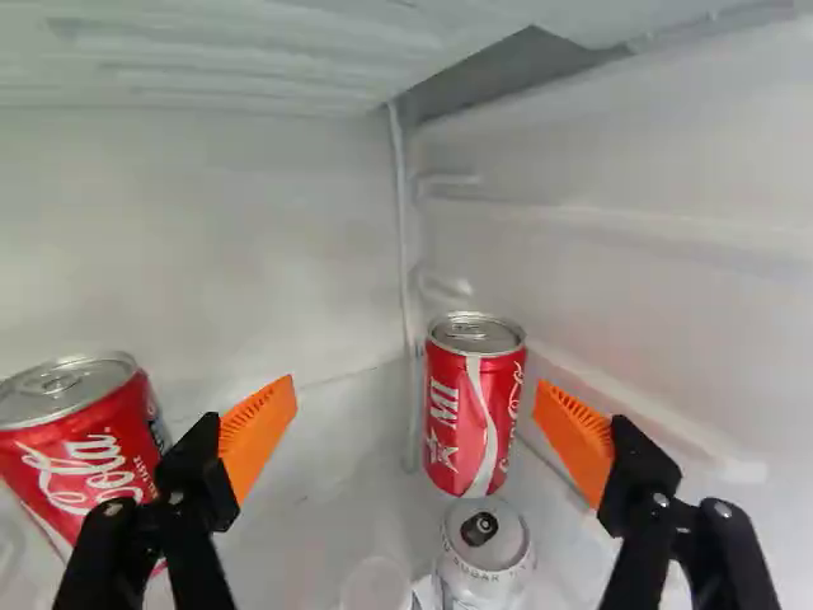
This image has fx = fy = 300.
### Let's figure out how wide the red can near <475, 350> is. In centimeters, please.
5.2 cm or so.

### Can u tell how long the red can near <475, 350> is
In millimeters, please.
My estimate is 112 mm.

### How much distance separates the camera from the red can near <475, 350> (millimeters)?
Around 156 mm.

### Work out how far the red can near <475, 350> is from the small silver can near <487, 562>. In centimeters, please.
It comes to 12.4 cm.

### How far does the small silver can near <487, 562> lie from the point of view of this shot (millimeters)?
171 mm from the camera.

